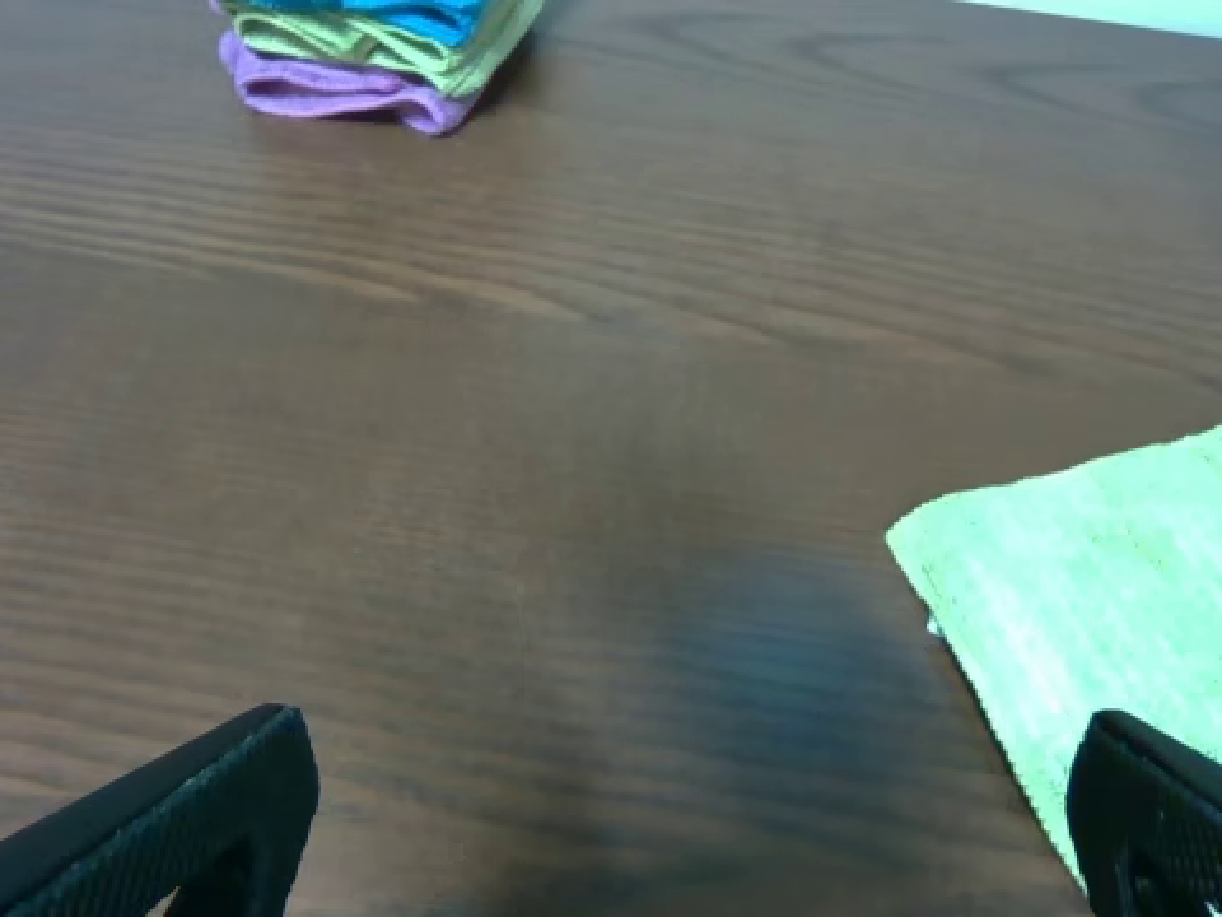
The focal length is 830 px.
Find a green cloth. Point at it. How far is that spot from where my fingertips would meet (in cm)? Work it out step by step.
Where the fingertips would meet: at (678, 753), depth ≈ 9.5 cm
Green cloth: at (309, 36), depth ≈ 34.1 cm
Forward = object depth - fingertip depth = 34.1 - 9.5 = 24.6 cm
Right of the fingertips ≈ -15.6 cm
Down from the fingertips ≈ -21.0 cm
Distance = √(forward² + right² + down²) = √(24.6² + (-15.6)² + (-21.0)²) = 35.9 cm
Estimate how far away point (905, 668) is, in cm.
23.2
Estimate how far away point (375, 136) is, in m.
0.367
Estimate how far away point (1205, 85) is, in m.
0.497
